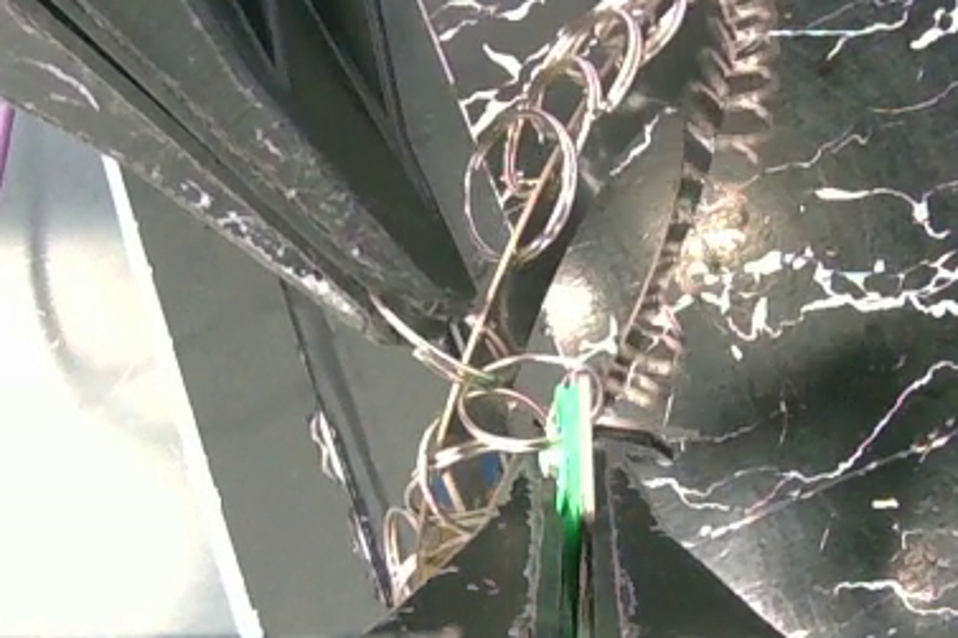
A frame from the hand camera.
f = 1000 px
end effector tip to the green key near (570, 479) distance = 34 millimeters
